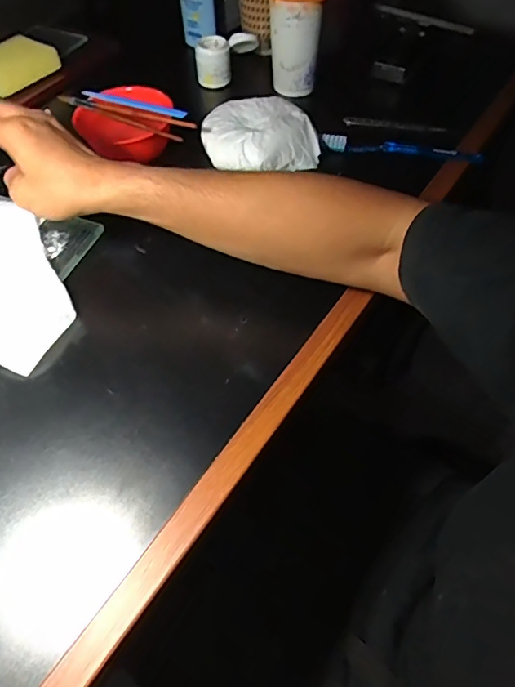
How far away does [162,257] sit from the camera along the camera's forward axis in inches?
19.56

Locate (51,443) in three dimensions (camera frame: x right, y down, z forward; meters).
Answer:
(-0.161, 0.078, 0.386)

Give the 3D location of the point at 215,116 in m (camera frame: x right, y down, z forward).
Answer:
(-0.049, -0.266, 0.575)

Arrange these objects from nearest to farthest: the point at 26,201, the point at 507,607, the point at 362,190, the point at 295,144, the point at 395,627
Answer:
1. the point at 507,607
2. the point at 362,190
3. the point at 26,201
4. the point at 395,627
5. the point at 295,144

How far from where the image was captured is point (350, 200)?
36.1cm

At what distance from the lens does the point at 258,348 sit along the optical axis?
43.6cm

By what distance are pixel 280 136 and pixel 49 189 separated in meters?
0.259

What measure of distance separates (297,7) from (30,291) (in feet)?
1.408

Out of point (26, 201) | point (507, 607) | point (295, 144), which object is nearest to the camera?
point (507, 607)

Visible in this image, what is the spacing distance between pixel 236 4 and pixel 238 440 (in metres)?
0.649

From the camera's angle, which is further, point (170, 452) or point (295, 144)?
point (295, 144)

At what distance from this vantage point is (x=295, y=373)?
414 millimetres

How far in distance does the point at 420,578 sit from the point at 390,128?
20.25 inches

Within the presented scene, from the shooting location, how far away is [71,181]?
0.402m

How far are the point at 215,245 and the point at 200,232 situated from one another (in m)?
0.019

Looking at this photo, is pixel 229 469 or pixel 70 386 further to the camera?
pixel 70 386

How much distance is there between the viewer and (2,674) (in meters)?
0.306

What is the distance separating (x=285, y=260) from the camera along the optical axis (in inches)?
16.07

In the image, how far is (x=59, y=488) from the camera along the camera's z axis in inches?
14.35

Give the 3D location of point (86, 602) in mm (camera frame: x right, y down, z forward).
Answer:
(-109, 163, 318)

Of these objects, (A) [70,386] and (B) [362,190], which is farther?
(A) [70,386]

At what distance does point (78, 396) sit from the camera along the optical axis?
0.410 metres

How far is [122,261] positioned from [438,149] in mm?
368
